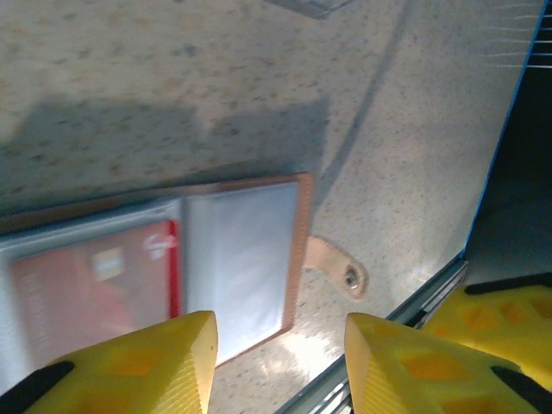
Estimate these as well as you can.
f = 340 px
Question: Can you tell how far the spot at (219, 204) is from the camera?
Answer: About 14 centimeters.

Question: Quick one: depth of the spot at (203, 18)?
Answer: About 12 centimeters from the camera.

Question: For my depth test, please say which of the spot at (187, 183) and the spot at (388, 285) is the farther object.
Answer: The spot at (388, 285) is further away.

